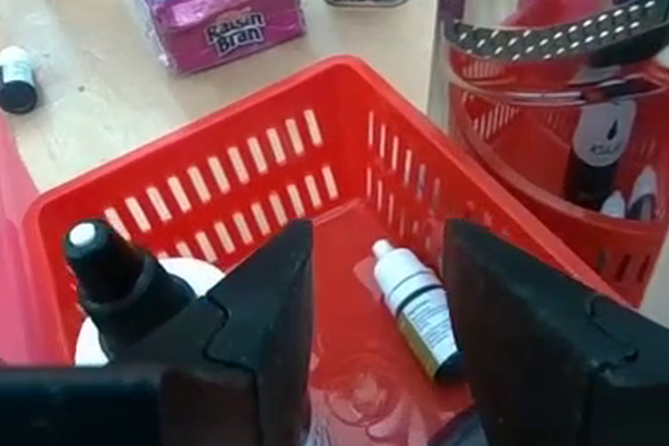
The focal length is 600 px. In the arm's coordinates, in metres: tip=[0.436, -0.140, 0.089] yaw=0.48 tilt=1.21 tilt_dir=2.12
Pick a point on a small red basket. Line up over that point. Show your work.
Small red basket: at (224, 165)
Going straight down, the gripper lands at: (408, 431)
Gap right in the picture ≈ -0.048 m
Gap up in the picture ≈ 0.069 m
Picture right, in the arm's axes = (cos(yaw), sin(yaw)) = (cos(0.48), sin(0.48)) = (0.887, 0.462)
Picture up, in the arm's axes = (-sin(yaw), cos(yaw)) = (-0.462, 0.887)
Move = gap right · picture right + gap up · picture up = -0.048 · (0.887, 0.462) + 0.069 · (-0.462, 0.887) = (-0.074, 0.039) m
Goal = tip + move = (0.436, -0.140) + (-0.074, 0.039) = (0.362, -0.101) m
Distance to move = √((-0.074)² + 0.039²) = 0.084 m
Lined up to begin with (within 0.02 m)? 0.084 ≥ 0.02, so no
